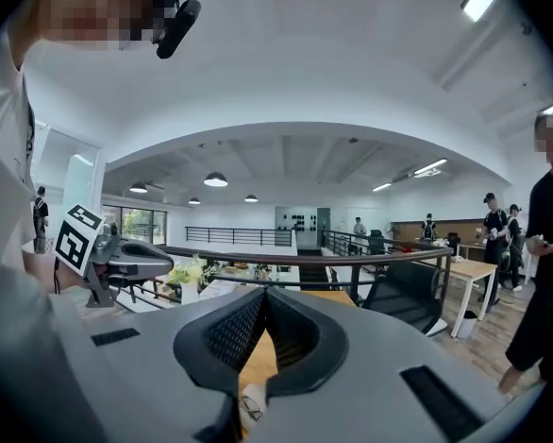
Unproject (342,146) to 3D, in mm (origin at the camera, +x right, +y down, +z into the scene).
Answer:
(1944, -2170, 3716)

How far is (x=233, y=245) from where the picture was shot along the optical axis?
6.805 metres

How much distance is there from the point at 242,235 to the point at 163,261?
268.22 inches

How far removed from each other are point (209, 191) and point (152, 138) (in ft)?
18.678

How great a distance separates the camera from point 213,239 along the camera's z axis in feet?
22.376

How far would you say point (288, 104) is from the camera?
1.124 m

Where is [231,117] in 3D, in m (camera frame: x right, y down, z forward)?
(-0.426, -1.005, 1.156)

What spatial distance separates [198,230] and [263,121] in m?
7.045

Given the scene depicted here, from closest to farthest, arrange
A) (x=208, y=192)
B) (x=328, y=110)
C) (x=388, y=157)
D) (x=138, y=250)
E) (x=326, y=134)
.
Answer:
1. (x=138, y=250)
2. (x=328, y=110)
3. (x=326, y=134)
4. (x=388, y=157)
5. (x=208, y=192)

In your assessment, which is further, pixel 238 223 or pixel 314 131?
pixel 238 223

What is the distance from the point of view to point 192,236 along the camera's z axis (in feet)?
22.364

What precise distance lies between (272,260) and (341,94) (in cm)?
174.3

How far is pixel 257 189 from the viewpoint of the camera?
259.25 inches

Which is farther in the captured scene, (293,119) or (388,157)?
(388,157)

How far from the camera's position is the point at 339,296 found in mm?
932

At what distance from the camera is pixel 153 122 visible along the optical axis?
125.8cm

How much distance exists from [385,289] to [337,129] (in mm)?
1386

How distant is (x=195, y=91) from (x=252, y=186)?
5.365 meters

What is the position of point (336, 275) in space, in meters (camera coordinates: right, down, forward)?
(2.132, 1.913, 4.752)

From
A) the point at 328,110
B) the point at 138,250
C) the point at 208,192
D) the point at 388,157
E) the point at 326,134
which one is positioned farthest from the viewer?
the point at 208,192

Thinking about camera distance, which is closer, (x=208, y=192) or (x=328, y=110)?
(x=328, y=110)

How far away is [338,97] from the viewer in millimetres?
1096

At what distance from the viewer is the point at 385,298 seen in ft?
2.441
